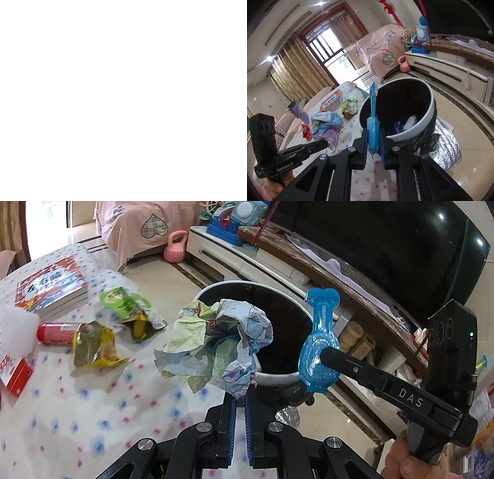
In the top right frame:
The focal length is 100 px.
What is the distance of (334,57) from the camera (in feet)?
10.302

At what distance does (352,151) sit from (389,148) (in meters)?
0.032

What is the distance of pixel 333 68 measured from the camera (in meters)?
3.306

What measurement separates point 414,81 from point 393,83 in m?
0.072

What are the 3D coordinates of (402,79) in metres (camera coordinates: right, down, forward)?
(0.091, -0.082, 0.271)

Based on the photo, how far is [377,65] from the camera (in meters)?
1.314

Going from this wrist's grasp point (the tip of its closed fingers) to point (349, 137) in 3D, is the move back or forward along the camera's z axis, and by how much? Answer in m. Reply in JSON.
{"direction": "forward", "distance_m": 0.125}

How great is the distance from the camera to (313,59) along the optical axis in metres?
1.749

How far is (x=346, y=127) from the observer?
0.958 feet

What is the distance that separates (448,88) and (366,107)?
0.900 metres

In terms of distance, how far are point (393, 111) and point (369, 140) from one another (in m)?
0.240

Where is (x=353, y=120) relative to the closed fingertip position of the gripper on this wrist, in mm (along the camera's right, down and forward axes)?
(-59, 9, 162)

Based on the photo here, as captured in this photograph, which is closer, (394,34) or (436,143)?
(436,143)

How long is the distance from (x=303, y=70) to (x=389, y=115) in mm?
2496

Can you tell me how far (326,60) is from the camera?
10.206 feet

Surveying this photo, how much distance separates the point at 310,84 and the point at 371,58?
1770 millimetres

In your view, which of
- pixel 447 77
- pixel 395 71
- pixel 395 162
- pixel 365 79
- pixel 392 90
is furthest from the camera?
pixel 365 79

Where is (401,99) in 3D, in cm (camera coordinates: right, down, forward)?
(9.9, -2.1, 31.4)

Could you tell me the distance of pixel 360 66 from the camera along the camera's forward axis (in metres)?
3.402

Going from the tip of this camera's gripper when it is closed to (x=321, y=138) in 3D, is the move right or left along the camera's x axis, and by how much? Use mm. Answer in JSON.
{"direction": "left", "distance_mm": 91}

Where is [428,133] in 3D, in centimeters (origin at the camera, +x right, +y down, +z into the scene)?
(10.5, 5.2, 15.1)

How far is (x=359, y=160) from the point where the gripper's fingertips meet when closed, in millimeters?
63

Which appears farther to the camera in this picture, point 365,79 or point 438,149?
point 365,79

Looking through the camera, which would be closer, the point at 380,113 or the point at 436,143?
the point at 436,143

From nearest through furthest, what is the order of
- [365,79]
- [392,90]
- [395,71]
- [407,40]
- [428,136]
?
1. [428,136]
2. [392,90]
3. [407,40]
4. [395,71]
5. [365,79]

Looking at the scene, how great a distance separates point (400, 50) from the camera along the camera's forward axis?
3.891ft

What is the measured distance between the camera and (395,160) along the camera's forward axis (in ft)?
0.219
